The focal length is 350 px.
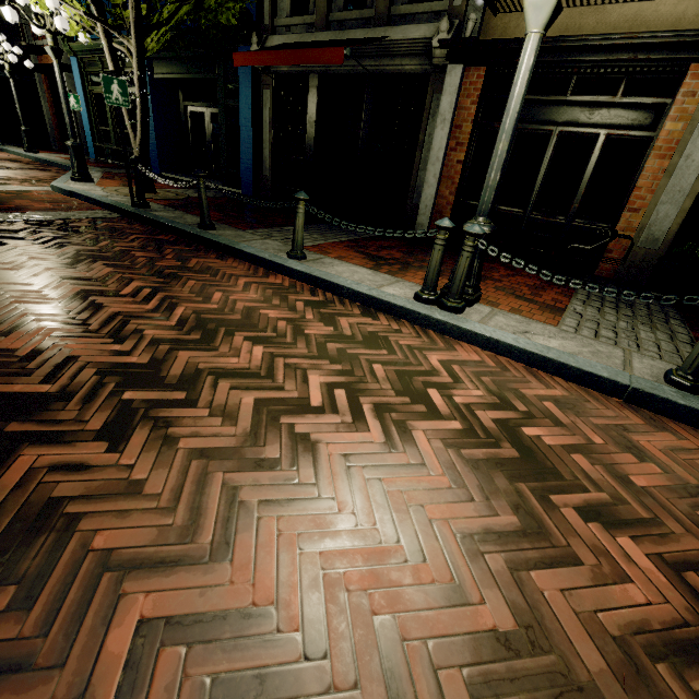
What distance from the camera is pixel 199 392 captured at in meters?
2.23

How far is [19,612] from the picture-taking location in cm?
113

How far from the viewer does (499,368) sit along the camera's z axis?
9.92ft

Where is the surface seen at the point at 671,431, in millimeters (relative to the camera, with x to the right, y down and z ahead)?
(2301, 590, 2500)

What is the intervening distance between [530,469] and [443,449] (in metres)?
0.49

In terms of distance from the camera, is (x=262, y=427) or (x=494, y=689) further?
(x=262, y=427)

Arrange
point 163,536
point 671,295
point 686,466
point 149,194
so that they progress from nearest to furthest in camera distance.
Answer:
point 163,536 < point 686,466 < point 671,295 < point 149,194

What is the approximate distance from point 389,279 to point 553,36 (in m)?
4.99

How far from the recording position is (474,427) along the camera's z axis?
7.43 ft

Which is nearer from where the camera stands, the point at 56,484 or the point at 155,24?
the point at 56,484

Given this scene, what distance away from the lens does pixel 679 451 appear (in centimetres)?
231

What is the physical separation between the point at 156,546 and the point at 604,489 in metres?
2.23

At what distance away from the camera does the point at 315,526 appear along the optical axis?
1.52 meters

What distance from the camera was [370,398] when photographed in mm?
2404

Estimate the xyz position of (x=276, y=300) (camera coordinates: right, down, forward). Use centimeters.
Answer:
(-78, -52, 376)

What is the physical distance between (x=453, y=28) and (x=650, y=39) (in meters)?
3.06

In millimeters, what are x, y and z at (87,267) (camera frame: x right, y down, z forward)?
(-2962, -934, 3957)

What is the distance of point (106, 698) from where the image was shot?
0.99 meters

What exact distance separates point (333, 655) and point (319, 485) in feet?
2.21

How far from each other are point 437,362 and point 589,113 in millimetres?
5994

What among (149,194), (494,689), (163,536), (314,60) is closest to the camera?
(494,689)

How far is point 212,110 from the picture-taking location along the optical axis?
11.8 m

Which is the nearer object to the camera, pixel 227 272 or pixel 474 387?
pixel 474 387
